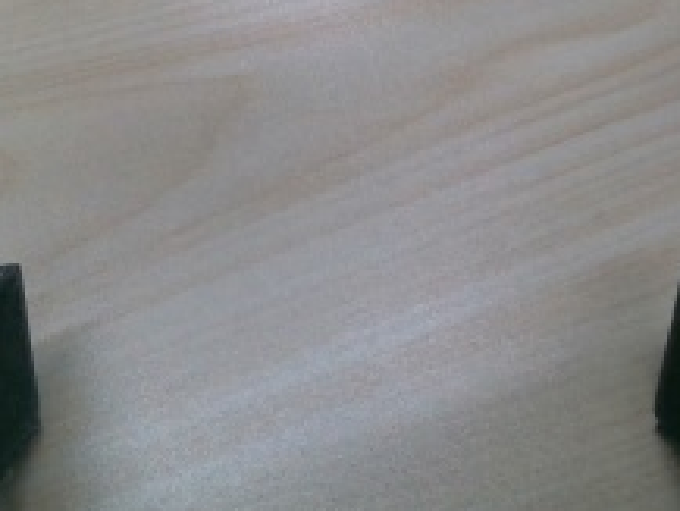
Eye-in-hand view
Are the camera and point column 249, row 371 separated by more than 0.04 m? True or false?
true
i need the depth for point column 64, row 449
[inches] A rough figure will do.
Looks like 4 in.
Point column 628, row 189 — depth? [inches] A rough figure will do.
The depth is 5 in.
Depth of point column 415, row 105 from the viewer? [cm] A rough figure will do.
13 cm.
